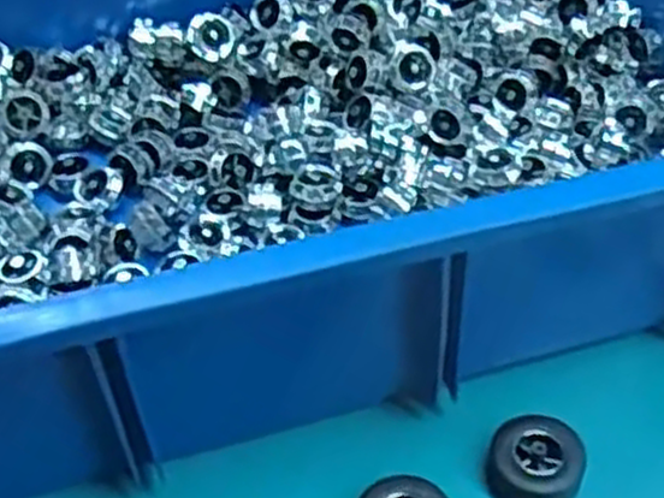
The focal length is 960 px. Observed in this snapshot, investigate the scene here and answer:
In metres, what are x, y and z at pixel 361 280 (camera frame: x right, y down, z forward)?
(0.010, 0.011, 0.334)

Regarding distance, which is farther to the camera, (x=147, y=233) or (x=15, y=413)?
(x=147, y=233)

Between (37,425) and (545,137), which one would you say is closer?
(37,425)

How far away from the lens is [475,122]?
494mm

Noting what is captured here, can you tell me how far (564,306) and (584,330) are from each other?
2.5 cm

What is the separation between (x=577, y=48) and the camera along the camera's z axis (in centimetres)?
53.6

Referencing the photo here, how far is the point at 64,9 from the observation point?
565 millimetres

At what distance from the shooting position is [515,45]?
0.545m

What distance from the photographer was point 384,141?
49.1cm

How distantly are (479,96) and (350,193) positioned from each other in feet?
0.345

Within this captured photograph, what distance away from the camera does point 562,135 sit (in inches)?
19.85

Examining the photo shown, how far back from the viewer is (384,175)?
1.600 ft

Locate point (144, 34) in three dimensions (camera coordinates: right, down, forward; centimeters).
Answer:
(-10.9, -12.5, 56.6)

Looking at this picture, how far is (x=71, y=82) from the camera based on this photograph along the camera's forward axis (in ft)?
1.769

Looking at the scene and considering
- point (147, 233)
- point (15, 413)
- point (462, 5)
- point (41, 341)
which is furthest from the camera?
point (462, 5)

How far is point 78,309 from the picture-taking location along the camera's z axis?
12.15 inches

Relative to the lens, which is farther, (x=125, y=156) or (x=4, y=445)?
(x=125, y=156)

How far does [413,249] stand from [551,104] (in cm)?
22.6

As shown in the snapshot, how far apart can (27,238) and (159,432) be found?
0.144 m

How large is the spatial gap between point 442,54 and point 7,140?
0.243 metres

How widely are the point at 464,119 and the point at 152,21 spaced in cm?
20.3

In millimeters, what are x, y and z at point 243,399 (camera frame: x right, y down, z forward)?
(-35, 59, 375)

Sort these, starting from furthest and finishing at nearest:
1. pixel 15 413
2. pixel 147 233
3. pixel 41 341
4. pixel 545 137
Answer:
pixel 545 137, pixel 147 233, pixel 15 413, pixel 41 341
